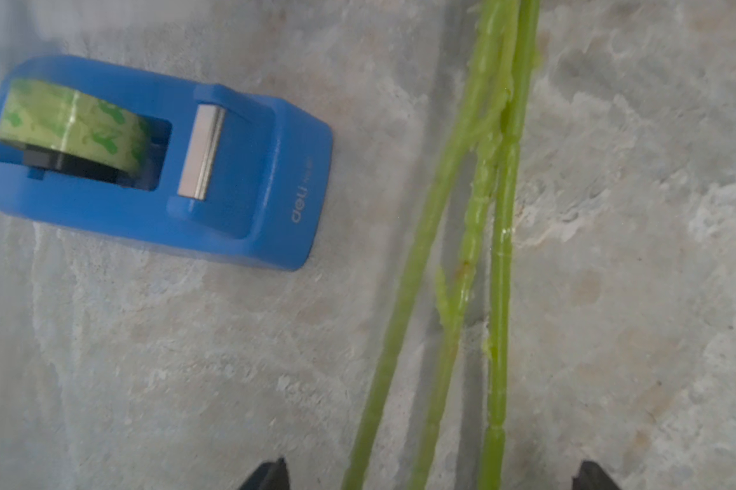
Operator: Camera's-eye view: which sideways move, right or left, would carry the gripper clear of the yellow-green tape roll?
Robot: Right
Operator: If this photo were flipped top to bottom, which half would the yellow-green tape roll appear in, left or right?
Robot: Left
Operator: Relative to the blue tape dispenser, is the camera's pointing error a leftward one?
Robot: No
